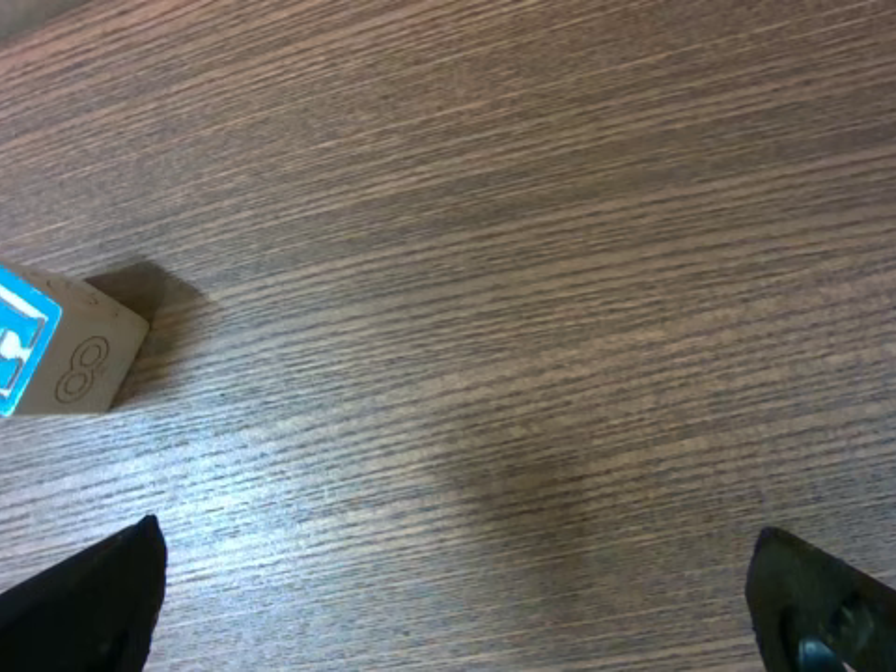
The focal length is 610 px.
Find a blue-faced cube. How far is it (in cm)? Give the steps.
Position in the image: (38, 344)
Endpoints: (3, 413), (69, 281)
Size in pixels = √((69 - 3)² + (413 - 281)²) = 148 px
Real size ≈ 3.5 cm
Distance from the camera = focal length × real size / size in pixels = 610 × 3.5 / 148 = 14.4 cm
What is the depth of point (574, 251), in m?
0.150
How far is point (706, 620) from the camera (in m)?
0.135
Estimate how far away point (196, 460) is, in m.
0.163
